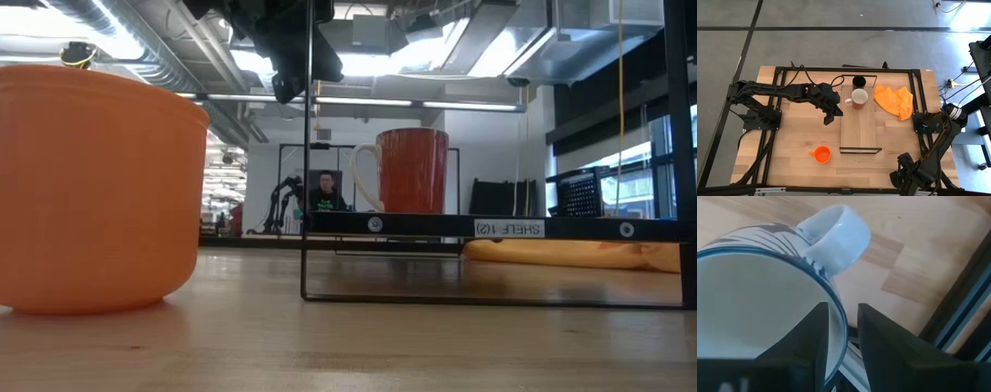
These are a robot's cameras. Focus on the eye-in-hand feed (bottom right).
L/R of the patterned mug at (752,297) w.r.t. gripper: left
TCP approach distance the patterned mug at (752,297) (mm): 10
